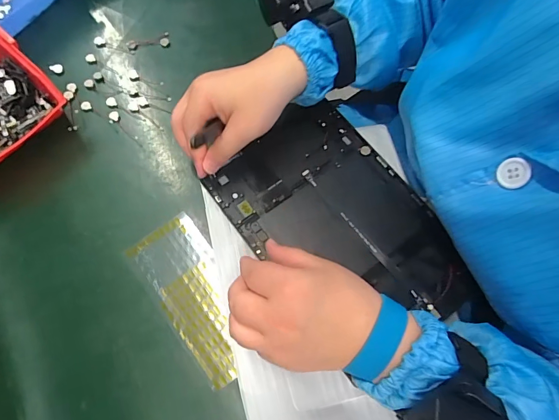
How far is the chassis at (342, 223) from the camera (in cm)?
34.5
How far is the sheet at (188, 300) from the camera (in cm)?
33.0
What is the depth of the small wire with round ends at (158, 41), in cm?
41.6
